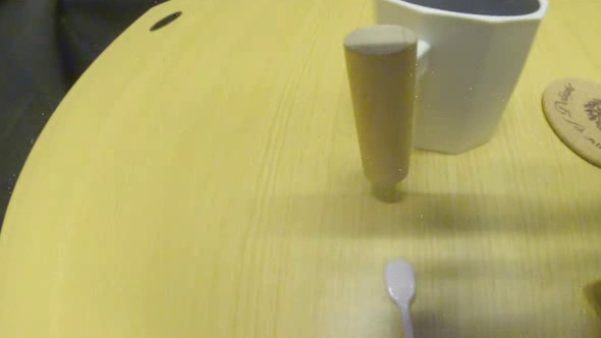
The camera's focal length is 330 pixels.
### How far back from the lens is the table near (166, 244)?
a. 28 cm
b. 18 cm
b

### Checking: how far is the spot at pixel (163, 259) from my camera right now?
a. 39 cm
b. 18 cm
b

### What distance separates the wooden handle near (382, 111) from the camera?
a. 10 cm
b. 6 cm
a

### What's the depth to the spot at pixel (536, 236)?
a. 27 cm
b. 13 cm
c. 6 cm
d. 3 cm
b

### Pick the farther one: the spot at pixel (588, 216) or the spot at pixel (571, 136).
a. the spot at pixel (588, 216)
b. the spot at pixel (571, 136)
b

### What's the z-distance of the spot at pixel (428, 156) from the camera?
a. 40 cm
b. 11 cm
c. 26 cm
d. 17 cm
d

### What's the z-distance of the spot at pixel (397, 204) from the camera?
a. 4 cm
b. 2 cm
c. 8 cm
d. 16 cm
d

